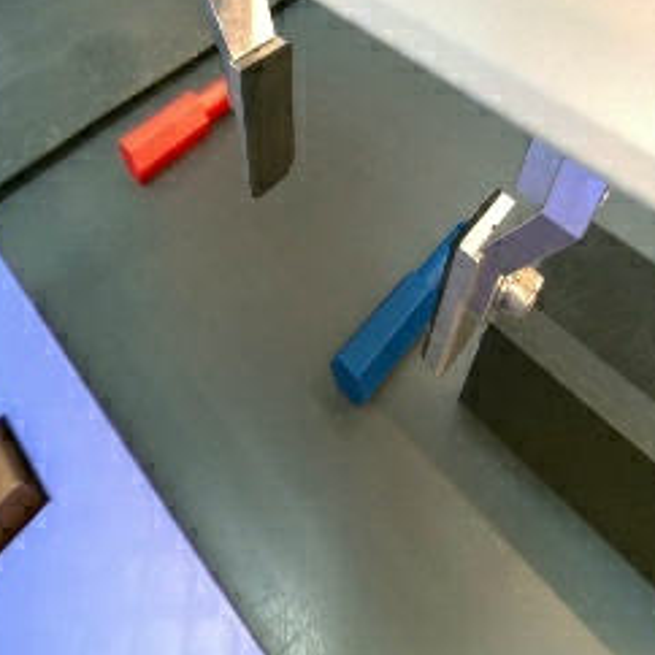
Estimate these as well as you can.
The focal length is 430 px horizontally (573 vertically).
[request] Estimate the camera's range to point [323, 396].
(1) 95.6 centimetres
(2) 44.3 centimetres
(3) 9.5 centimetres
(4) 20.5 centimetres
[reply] 4
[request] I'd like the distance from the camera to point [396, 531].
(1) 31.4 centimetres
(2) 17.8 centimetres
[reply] 2
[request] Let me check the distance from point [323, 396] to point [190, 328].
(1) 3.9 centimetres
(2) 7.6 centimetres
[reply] 2
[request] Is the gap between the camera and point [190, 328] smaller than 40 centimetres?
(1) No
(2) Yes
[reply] 2
